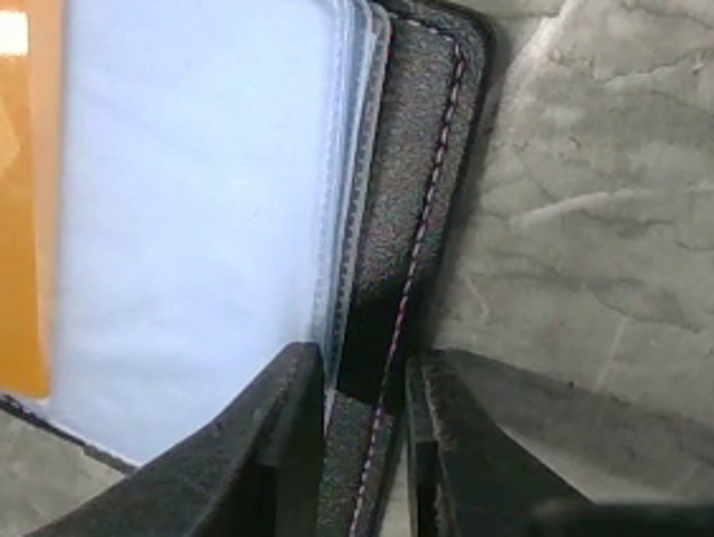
[request] Compare the surface at x=279, y=416 with the surface at x=84, y=120: which one is closer to the camera?
(A) the surface at x=279, y=416
(B) the surface at x=84, y=120
[reply] (A) the surface at x=279, y=416
[request] Which is closer: the surface at x=563, y=401, the surface at x=689, y=24?
(A) the surface at x=563, y=401
(B) the surface at x=689, y=24
[reply] (B) the surface at x=689, y=24
[request] Work out how far the surface at x=325, y=500 is from the camera's viewpoint.
(A) 0.042 m
(B) 0.166 m
(C) 0.331 m
(D) 0.083 m
[reply] (B) 0.166 m
